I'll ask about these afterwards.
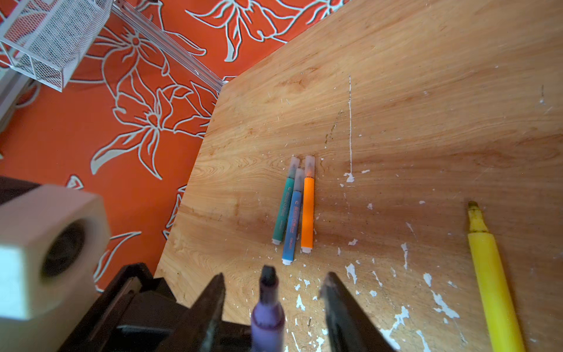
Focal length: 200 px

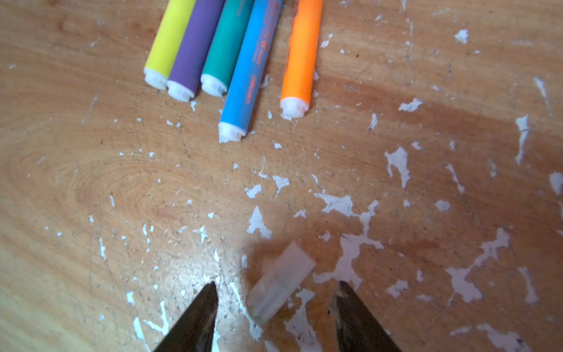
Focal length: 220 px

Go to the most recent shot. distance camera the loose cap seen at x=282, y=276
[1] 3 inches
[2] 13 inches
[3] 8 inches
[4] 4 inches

4

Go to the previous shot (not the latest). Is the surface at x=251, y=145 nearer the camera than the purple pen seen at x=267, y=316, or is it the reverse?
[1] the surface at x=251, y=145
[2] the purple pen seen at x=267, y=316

2

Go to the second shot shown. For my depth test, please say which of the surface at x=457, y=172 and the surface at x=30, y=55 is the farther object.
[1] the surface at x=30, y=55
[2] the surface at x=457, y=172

1

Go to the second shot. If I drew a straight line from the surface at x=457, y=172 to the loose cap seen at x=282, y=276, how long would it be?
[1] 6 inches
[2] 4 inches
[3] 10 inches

2

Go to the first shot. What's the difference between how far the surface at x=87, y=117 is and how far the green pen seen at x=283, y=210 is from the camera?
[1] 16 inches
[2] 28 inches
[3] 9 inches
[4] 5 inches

3

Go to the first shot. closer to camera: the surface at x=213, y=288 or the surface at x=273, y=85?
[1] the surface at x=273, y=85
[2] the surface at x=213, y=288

2

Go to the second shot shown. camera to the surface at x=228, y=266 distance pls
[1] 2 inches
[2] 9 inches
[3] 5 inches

3

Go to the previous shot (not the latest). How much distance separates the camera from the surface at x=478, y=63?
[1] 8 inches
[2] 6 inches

1

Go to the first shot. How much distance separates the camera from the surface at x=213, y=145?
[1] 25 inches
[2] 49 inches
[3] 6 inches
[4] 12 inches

1

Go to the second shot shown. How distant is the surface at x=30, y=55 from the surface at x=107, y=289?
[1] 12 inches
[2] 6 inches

2

